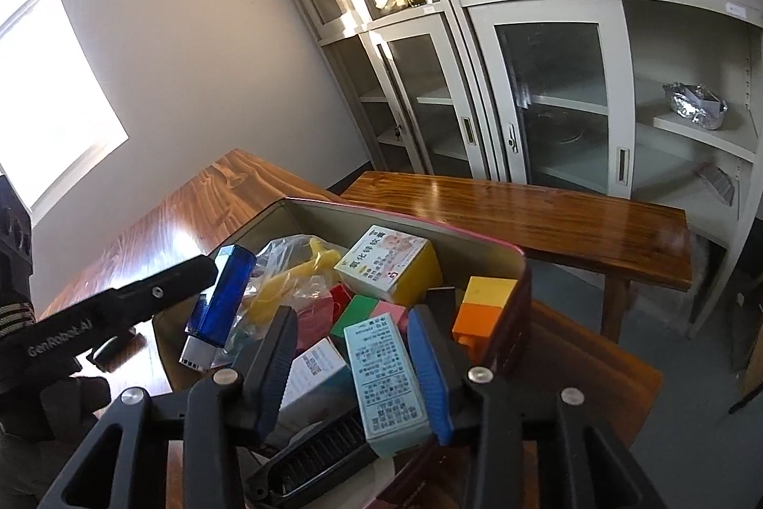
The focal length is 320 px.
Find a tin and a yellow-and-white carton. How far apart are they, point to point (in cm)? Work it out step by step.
Tin: at (410, 220), depth: about 21.2 cm
Yellow-and-white carton: at (389, 261), depth: about 19.9 cm
Difference across the image: about 3.0 cm
Depth difference = 21.2 - 19.9 = 1.3 cm
Distance = sqrt(difference across the image^2 + depth difference^2) = sqrt(3.0^2 + 1.3^2) = 3.3 cm
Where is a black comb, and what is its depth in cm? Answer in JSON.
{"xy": [320, 457], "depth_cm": 12.1}
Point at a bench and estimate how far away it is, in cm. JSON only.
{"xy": [516, 209], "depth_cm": 71.0}
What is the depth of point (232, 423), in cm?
6.2
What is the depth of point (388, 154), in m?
1.709
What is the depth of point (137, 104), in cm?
107.8
